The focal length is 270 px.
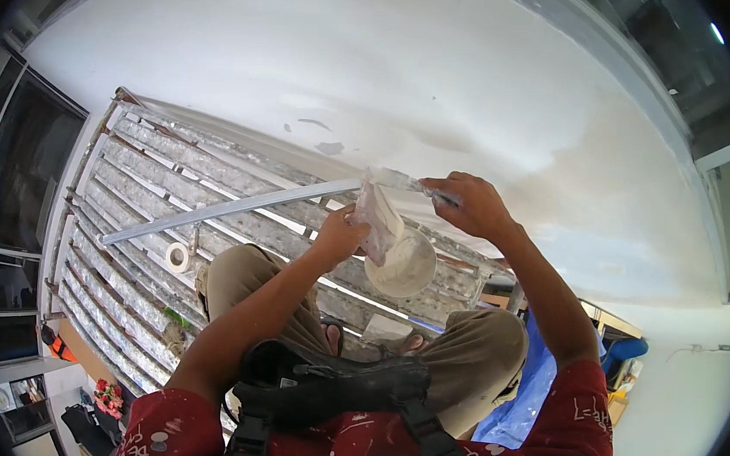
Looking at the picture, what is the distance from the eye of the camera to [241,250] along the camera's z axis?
0.350m

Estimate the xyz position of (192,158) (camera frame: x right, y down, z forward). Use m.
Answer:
(-0.540, -0.221, 0.694)

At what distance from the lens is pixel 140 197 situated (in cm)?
66.6

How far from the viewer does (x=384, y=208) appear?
51.1cm

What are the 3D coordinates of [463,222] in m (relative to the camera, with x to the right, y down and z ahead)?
(0.141, -0.008, 0.365)

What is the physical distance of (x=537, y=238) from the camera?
2.224 feet

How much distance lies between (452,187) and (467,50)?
0.802ft

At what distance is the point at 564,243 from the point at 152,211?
4.302ft

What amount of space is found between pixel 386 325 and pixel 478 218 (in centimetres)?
41.6

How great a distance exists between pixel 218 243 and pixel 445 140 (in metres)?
0.637

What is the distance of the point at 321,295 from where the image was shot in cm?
66.6

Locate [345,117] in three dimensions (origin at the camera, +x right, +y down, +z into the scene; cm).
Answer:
(-4.5, -25.7, 58.2)

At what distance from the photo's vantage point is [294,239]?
69.4cm

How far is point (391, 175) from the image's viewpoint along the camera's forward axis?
449 millimetres

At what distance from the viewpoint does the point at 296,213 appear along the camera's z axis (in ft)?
2.248

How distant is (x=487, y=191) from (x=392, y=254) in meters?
0.369

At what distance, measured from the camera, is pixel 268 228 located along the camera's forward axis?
690 millimetres

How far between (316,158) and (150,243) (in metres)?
0.647
